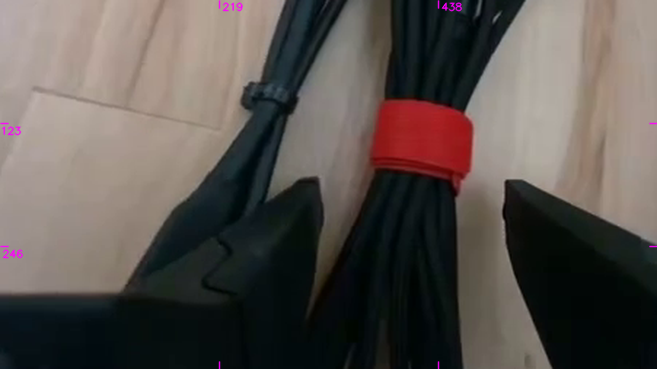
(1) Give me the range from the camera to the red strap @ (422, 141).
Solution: approx. 0.096 m
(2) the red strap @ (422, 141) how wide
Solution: approx. 0.014 m
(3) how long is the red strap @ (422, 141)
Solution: approx. 0.021 m
